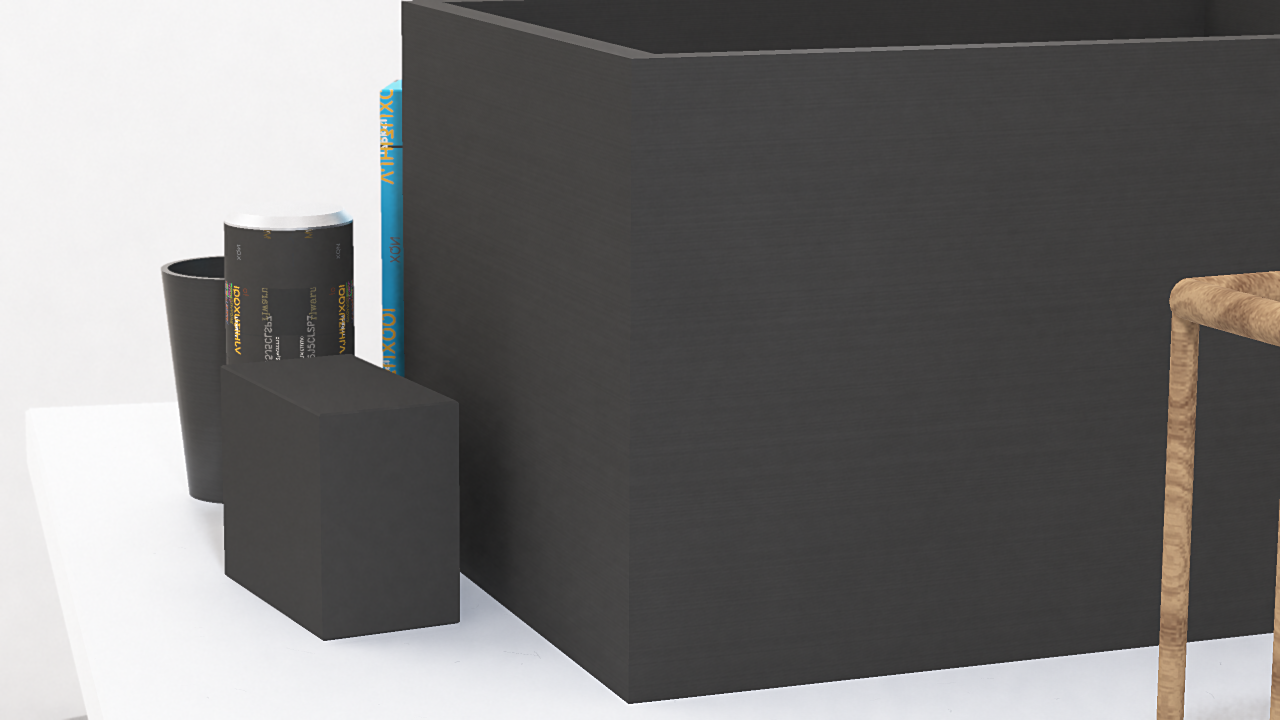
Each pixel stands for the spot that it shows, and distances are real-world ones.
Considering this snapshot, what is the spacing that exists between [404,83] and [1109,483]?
1.112 feet

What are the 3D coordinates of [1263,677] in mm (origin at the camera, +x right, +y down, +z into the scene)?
(220, 112, 1094)

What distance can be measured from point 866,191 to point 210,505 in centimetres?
40.2

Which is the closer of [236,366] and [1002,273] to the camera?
[1002,273]

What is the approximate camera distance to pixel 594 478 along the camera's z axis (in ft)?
3.533

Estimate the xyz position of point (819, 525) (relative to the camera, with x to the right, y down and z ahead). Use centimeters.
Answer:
(6.2, 5.7, 107.4)

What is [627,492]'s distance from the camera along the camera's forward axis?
3.435 ft

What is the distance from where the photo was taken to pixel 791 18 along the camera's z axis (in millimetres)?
1304

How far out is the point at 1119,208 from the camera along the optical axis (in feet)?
3.589

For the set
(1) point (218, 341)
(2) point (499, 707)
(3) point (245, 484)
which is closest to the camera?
(2) point (499, 707)

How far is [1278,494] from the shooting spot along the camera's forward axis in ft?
3.740

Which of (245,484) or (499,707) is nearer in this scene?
(499,707)

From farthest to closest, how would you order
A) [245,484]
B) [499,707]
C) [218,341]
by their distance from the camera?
1. [218,341]
2. [245,484]
3. [499,707]

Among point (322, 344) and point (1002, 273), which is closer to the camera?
point (1002, 273)

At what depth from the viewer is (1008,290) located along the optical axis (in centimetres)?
108.4

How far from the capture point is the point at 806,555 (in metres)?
1.074

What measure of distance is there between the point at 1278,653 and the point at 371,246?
3.121m

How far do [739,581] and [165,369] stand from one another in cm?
275.8

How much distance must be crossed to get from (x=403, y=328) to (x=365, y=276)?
2.591 metres

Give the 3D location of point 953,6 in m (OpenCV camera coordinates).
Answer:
(0.134, -0.151, 1.331)

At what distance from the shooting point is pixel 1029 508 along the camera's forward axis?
1.103 meters

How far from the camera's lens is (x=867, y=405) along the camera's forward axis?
42.20 inches

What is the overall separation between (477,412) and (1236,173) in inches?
11.87
